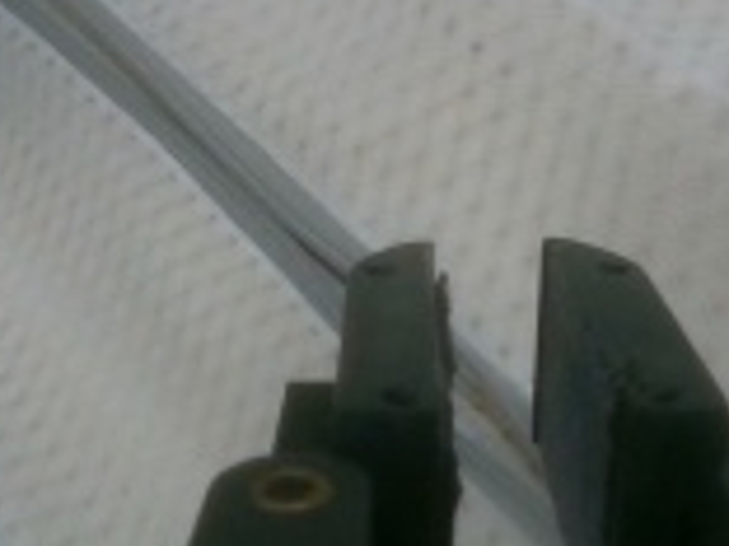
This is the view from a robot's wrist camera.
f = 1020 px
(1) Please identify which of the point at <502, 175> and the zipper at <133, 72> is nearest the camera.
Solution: the point at <502, 175>
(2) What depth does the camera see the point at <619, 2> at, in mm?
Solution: 180mm
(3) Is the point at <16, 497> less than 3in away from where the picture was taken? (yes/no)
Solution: no
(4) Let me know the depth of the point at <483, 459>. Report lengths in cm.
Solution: 16.5cm
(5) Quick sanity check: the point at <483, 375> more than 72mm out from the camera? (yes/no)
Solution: yes
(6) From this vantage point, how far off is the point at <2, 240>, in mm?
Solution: 214mm
